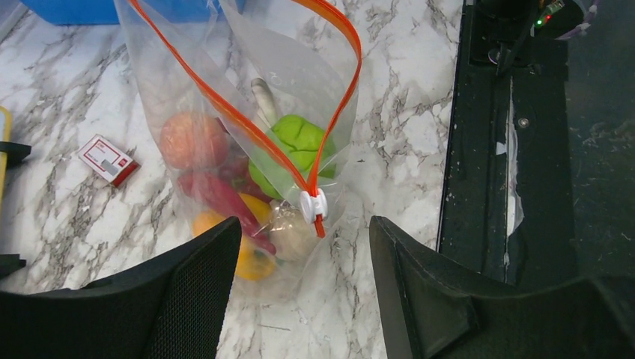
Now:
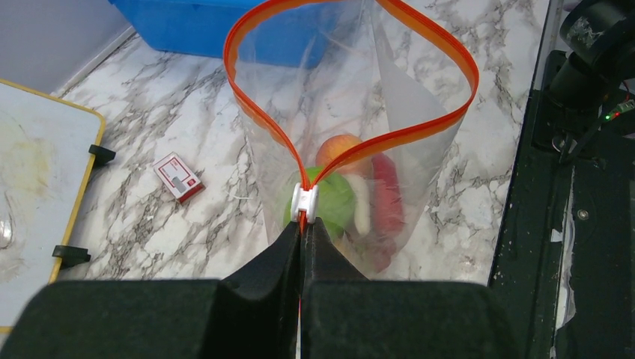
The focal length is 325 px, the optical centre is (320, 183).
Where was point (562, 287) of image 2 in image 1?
[510, 196]
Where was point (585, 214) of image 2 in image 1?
[526, 121]
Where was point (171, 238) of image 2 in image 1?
[112, 224]
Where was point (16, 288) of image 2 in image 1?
out of view
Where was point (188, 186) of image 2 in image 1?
[120, 167]
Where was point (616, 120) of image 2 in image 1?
[549, 23]
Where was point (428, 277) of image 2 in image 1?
[382, 211]
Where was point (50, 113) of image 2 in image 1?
out of view
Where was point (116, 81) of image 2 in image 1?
[17, 68]
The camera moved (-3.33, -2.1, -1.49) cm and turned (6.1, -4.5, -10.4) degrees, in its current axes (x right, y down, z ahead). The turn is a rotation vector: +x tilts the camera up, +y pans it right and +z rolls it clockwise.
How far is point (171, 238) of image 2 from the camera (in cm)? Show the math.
In image 1: (112, 224)
Lens distortion: small
With the camera's turn undone = (112, 224) rotated by (-6.1, 4.5, 10.4) degrees = (137, 222)
Parallax in x = 137 - 171 = -34 px
Pixels from centre = 137 - 320 = -183 px
Depth = (focal length · move right - pixels from centre · move ahead) / parallax = (325 · (-3.33) - (-183) · (-1.49)) / (-34) = (-1082.25 - 272.67) / (-34) = -1354.92 / (-34) = 39.9 cm
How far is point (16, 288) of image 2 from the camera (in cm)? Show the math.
In image 1: out of view, so can't triangulate
Depth by eye ≈ 33.1 cm
